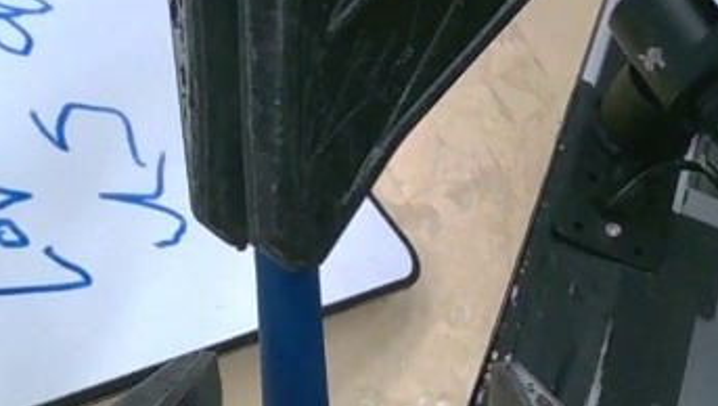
Q: What's farther from the viewpoint: point (21, 314) or point (218, 78)?
A: Point (21, 314).
Q: What's the z-distance of point (302, 111) from the camera?
A: Approx. 13.6 centimetres.
Q: How much distance separates the camera from point (497, 91)?
A: Approx. 61.1 centimetres.
Q: i need the depth for point (338, 103)
A: Approx. 14.1 centimetres.
Q: distance camera point (70, 107)
A: Approx. 41.7 centimetres.
Q: How far away does point (3, 17) sit from the point where this was shot?
A: Approx. 43.1 centimetres.
